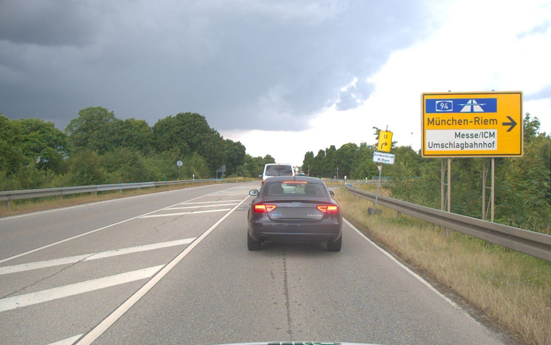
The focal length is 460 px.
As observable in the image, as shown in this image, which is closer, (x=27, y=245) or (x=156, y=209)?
(x=27, y=245)

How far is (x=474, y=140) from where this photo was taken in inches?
438

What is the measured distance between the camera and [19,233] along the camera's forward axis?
36.6 ft

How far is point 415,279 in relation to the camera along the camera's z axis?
6.66m

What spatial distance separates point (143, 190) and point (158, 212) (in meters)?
17.5

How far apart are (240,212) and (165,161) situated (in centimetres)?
3288

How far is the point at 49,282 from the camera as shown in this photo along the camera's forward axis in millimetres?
6265

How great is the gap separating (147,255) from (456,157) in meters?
7.62

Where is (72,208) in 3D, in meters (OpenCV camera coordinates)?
(-8.36, 1.50, 18.64)

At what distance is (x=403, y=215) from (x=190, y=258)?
6.73 metres

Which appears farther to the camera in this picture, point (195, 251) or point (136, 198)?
point (136, 198)

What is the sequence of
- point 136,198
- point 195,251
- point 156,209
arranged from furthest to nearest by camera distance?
1. point 136,198
2. point 156,209
3. point 195,251

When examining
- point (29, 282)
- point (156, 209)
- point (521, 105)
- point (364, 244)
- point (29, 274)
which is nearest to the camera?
point (29, 282)

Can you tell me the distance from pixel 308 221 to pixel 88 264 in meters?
3.68

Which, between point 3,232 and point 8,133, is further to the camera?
point 8,133

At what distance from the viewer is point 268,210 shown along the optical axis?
812 centimetres

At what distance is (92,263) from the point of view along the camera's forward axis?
7.58 m

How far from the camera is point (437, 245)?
868 centimetres

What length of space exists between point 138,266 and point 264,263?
203cm

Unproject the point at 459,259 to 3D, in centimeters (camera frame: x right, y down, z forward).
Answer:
(273, 129, 704)

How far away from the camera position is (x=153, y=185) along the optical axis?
116ft

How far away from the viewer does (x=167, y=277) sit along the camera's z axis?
675 centimetres

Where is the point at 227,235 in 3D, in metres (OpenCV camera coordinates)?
(-1.26, 1.49, 11.03)
